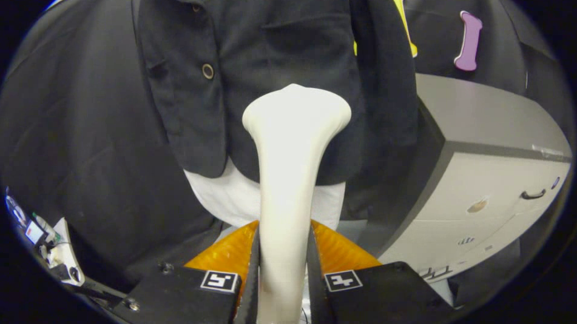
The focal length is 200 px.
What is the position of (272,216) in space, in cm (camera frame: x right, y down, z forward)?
(-1.0, 4.1, 12.3)

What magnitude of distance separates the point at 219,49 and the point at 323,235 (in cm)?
26.3

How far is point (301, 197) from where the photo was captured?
5.04 inches

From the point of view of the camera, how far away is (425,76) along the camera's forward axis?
0.320 metres

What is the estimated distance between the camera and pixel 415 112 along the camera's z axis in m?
0.193

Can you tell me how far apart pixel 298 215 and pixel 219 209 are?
12.76 inches

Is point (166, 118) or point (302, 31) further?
point (166, 118)

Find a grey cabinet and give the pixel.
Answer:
(486,166)

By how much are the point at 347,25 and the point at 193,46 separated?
8.28 inches

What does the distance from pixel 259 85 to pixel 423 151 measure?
22.4 centimetres

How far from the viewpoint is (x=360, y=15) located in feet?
0.524

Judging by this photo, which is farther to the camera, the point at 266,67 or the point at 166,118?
the point at 166,118

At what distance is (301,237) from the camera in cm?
11.8

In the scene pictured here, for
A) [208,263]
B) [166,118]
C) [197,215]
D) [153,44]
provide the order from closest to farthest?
[208,263] < [153,44] < [166,118] < [197,215]

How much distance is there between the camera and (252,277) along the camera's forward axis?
78 mm

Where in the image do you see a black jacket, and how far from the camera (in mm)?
[263,39], 182 mm

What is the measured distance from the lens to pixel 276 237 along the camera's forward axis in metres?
0.116

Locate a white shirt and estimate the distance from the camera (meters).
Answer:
[233,197], 0.353 meters

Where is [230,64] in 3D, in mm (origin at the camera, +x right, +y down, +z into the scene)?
(-74, -141, 211)

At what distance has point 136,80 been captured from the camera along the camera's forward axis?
2.059ft

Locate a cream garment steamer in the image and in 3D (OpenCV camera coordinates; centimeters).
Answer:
(290, 166), at (0.2, 0.3, 13.3)
